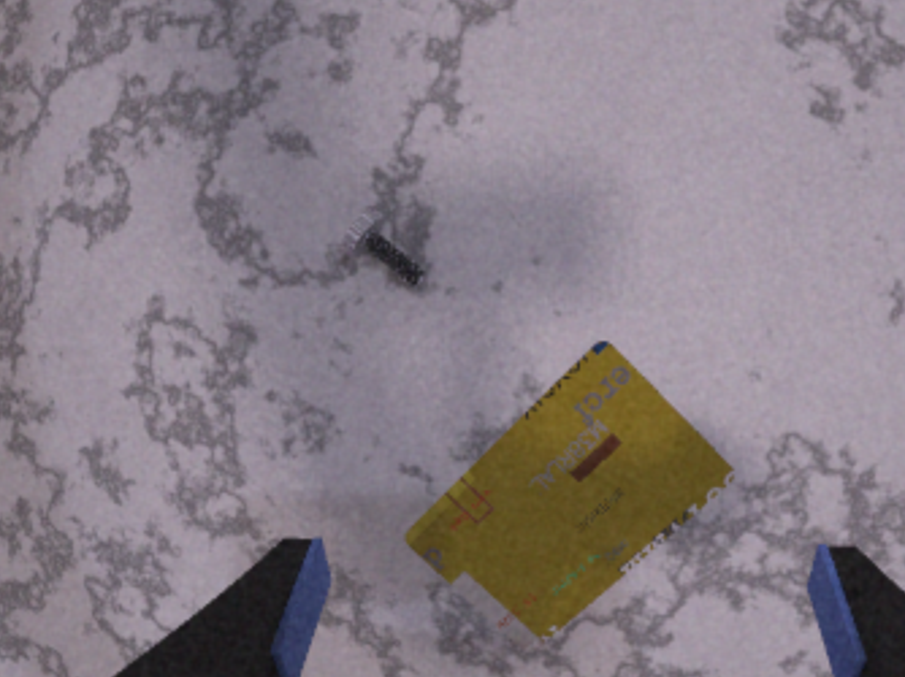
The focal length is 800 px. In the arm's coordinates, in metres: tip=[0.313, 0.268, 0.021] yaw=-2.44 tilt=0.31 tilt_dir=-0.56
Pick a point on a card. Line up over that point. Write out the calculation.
Card: at (570, 499)
Spot straight below the gripper: (608, 406)
Offset right in the image ≈ -0.010 m
Offset up in the image ≈ -0.028 m
Image right, in the arm's axes = (cos(yaw), sin(yaw)) = (cos(-2.44), sin(-2.44)) = (-0.764, -0.645)
Image up, in the arm's axes = (-sin(yaw), cos(yaw)) = (0.645, -0.764)
Move = offset right · image right + offset up · image up = -0.010 · (-0.764, -0.645) + (-0.028) · (0.645, -0.764) = (-0.010, 0.028) m
New position = tip + move = (0.313, 0.268) + (-0.010, 0.028) = (0.303, 0.296) m
Distance to move = √((-0.010)² + 0.028²) = 0.030 m
Lined up to begin with (within 0.02 m)? 0.030 ≥ 0.02, so no
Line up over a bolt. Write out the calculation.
Bolt: at (383, 247)
Spot straight below the gripper: (608, 406)
Offset right in the image ≈ -0.059 m
Offset up in the image ≈ 0.043 m
Image right, in the arm's axes = (cos(yaw), sin(yaw)) = (cos(-2.44), sin(-2.44)) = (-0.764, -0.645)
Image up, in the arm's axes = (-sin(yaw), cos(yaw)) = (0.645, -0.764)
Move = offset right · image right + offset up · image up = -0.059 · (-0.764, -0.645) + 0.043 · (0.645, -0.764) = (0.073, 0.005) m
New position = tip + move = (0.313, 0.268) + (0.073, 0.005) = (0.386, 0.273) m
Distance to move = √(0.073² + 0.005²) = 0.073 m
Lined up to begin with (within 0.02 m)? 0.073 ≥ 0.02, so no
